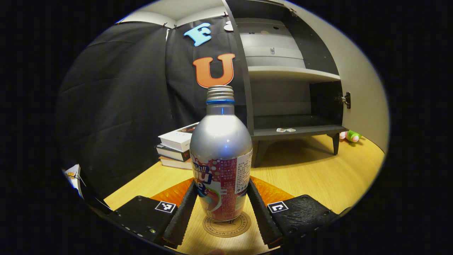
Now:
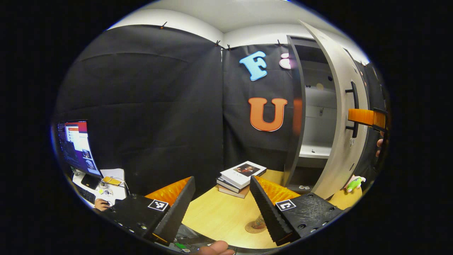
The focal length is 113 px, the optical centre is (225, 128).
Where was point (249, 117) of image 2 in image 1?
[195, 78]
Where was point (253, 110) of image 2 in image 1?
[199, 70]
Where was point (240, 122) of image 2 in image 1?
[187, 85]
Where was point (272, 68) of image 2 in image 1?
[217, 33]
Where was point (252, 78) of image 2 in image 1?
[195, 44]
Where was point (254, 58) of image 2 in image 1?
[199, 29]
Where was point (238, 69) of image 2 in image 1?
[182, 41]
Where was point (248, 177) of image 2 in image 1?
[192, 133]
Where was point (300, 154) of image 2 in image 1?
[251, 69]
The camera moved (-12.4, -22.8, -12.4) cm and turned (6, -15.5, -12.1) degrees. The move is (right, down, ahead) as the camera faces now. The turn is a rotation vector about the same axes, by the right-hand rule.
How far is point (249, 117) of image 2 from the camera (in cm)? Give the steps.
Same point in image 1: (195, 78)
Lens distortion: too large to triangulate
Depth by eye ≈ 90.0 cm
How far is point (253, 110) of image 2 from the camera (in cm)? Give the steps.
Same point in image 1: (199, 70)
Lens distortion: too large to triangulate
Depth by eye ≈ 88.0 cm
